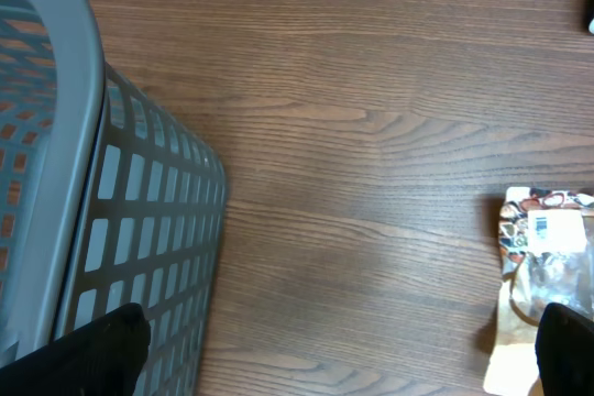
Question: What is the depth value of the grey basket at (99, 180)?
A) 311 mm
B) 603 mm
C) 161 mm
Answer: C

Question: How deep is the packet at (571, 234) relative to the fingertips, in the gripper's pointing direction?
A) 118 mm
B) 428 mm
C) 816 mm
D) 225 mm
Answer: D

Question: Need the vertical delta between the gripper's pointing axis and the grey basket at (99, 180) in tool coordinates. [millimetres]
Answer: 9 mm up

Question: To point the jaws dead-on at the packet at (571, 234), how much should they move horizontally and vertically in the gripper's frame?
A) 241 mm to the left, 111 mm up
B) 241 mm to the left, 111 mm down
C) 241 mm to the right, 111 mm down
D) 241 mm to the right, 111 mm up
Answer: C

